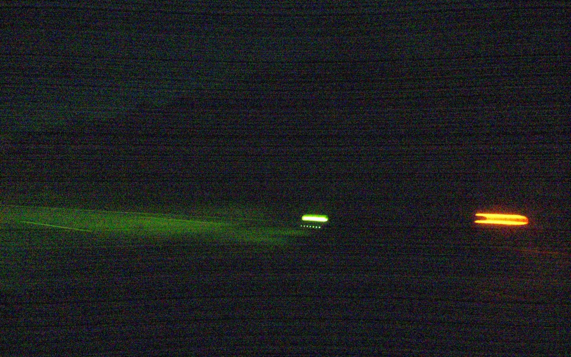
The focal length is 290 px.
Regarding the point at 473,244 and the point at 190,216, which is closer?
the point at 473,244

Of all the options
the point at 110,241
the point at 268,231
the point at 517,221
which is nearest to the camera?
the point at 517,221

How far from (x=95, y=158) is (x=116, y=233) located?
112ft

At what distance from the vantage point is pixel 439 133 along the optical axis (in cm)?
1845

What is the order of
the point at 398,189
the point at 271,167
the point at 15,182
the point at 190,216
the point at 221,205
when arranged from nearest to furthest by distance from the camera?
the point at 190,216
the point at 398,189
the point at 221,205
the point at 271,167
the point at 15,182

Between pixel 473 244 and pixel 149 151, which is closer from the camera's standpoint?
pixel 473 244

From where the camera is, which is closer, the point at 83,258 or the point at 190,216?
the point at 83,258

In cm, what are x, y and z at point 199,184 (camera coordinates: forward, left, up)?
(2524, 744, -3)

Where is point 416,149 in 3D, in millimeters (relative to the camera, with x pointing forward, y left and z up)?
(20119, -9020, 2264)

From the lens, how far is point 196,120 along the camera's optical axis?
101 ft

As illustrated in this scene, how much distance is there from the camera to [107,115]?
169 feet

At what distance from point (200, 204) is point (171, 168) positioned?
14561 millimetres

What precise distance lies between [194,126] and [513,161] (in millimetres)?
26475

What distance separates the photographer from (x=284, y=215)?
49.9 feet

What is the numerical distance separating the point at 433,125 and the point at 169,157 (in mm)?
26580

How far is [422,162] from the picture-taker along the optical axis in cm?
1831

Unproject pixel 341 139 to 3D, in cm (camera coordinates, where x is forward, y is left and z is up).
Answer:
(1994, -379, 295)

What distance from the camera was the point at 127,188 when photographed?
27762mm

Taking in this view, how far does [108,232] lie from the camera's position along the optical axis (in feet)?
33.4

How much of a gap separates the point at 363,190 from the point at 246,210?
7.02m

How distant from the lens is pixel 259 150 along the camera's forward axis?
24.7 m

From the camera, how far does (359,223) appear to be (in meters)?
7.20

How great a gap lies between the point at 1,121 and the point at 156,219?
375 inches
